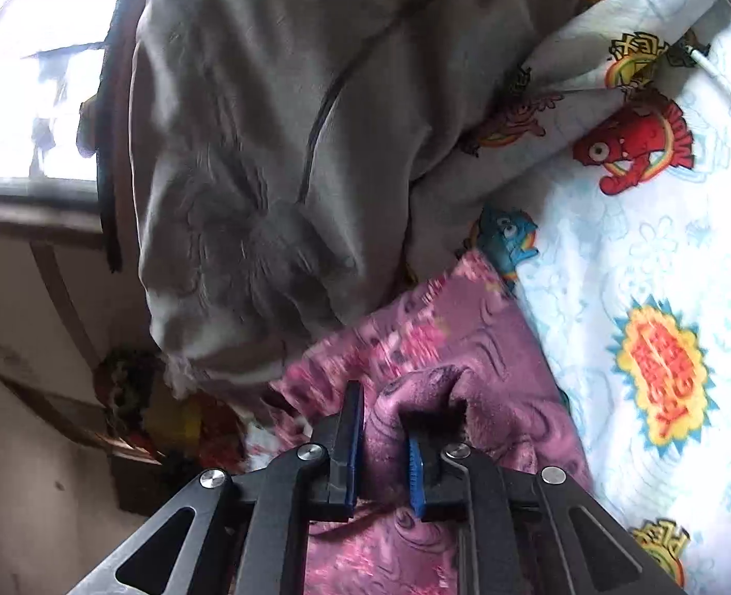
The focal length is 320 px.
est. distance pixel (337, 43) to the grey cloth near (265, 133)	0.059 metres
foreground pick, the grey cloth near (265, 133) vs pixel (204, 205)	the grey cloth near (265, 133)
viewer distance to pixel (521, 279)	0.109 metres
